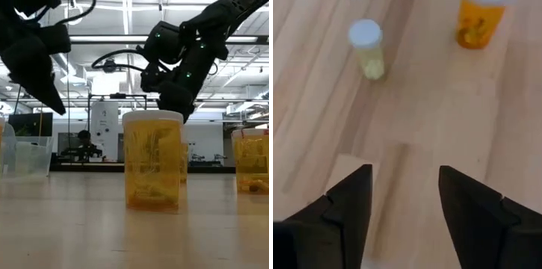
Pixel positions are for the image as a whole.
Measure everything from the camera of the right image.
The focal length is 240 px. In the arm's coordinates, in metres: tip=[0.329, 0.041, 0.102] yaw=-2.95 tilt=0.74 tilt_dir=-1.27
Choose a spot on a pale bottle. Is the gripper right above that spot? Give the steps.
Pale bottle: pixel (365, 45)
Spot straight below the gripper: (412, 206)
Offset right in the image ≈ -0.033 m
Offset up in the image ≈ 0.122 m
Image right, in the arm's axes = (cos(yaw), sin(yaw)) = (cos(-2.95), sin(-2.95)) = (-0.982, -0.190)
Image up, in the arm's axes = (-sin(yaw), cos(yaw)) = (0.190, -0.982)
Move = offset right · image right + offset up · image up = -0.033 · (-0.982, -0.190) + 0.122 · (0.190, -0.982) = (0.056, -0.114) m
Target = tip + move = (0.329, 0.041) + (0.056, -0.114) = (0.385, -0.073) m
Distance to move = √(0.056² + (-0.114)²) = 0.127 m
Lined up (within 0.02 m)? 0.127 ≥ 0.02, so no
